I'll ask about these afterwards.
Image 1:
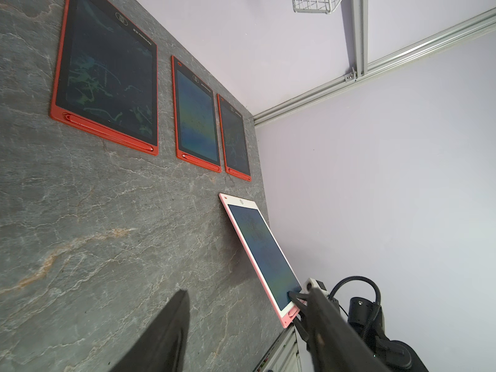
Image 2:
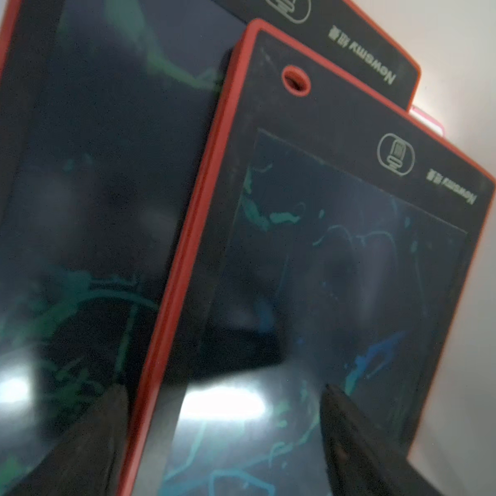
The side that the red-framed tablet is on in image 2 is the right.
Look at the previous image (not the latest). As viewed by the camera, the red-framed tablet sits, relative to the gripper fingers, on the left.
